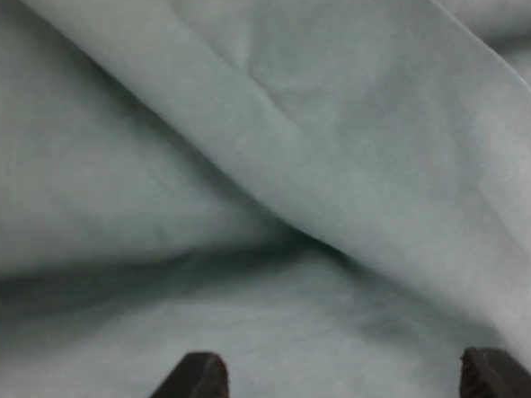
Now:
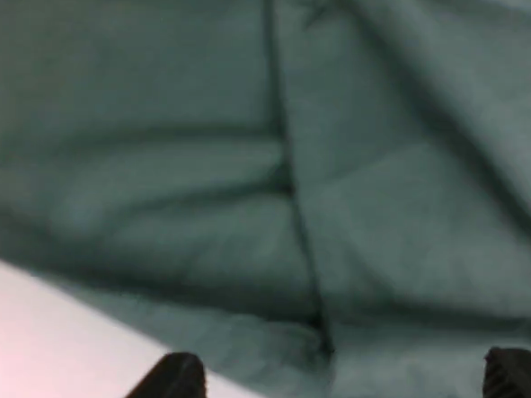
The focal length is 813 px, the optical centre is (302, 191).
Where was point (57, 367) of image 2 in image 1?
out of view
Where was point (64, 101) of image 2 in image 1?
out of view
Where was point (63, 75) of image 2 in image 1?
out of view
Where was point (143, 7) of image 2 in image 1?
out of view
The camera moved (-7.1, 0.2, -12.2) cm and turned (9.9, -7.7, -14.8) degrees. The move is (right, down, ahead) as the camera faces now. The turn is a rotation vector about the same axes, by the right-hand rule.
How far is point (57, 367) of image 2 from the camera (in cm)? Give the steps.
Match in image 1: out of view, so can't triangulate
Depth by eye ≈ 35.2 cm
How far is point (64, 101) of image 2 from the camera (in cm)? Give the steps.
Match in image 1: out of view, so can't triangulate
Depth by eye ≈ 34.4 cm
